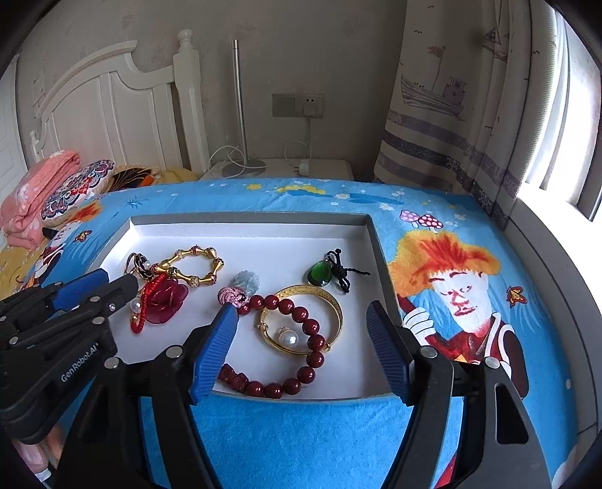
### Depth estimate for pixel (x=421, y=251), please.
234 millimeters.

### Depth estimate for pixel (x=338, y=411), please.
124 millimeters.

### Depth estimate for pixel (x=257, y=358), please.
151 millimeters.

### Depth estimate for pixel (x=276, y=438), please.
110 millimeters.

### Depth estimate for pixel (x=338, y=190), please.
332 millimeters.

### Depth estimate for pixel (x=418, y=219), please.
285 millimeters.

